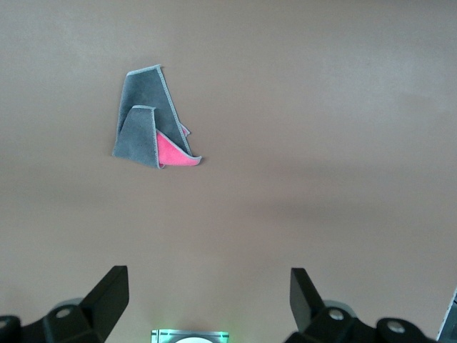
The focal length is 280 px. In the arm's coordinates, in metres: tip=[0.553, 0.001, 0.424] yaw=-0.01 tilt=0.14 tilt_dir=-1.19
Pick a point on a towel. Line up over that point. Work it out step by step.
Towel: pixel (151, 135)
Where the gripper would land: (212, 152)
Gap right in the picture: about -0.115 m
Gap up in the picture: about 0.041 m
Picture right, in the arm's axes = (cos(yaw), sin(yaw)) = (cos(-0.01), sin(-0.01)) = (1.000, -0.010)
Picture up, in the arm's axes = (-sin(yaw), cos(yaw)) = (0.010, 1.000)
Move = gap right * picture right + gap up * picture up = -0.115 * (1.000, -0.010) + 0.041 * (0.010, 1.000) = (-0.115, 0.042) m
Target = tip + move = (0.553, 0.001) + (-0.115, 0.042) = (0.438, 0.043) m
Length of the move = sqrt((-0.115)^2 + 0.042^2) = 0.122 m
Lined up before moving (within 0.02 m)? 0.122 >= 0.02, so no
